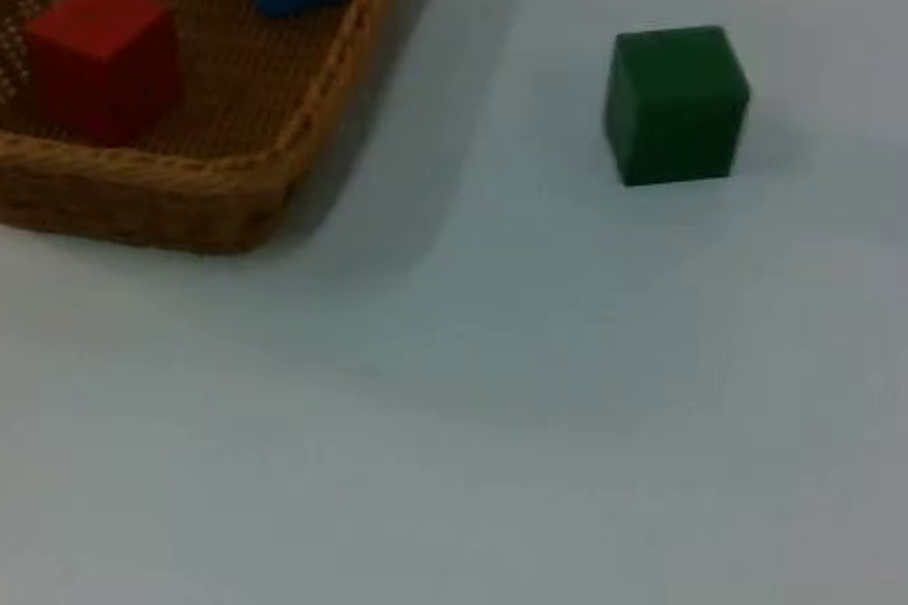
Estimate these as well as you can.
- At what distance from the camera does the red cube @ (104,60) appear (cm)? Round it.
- 56 cm
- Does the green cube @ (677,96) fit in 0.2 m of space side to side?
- Yes
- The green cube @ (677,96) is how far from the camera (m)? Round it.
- 0.54 m
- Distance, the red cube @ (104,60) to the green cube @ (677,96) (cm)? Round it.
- 25 cm
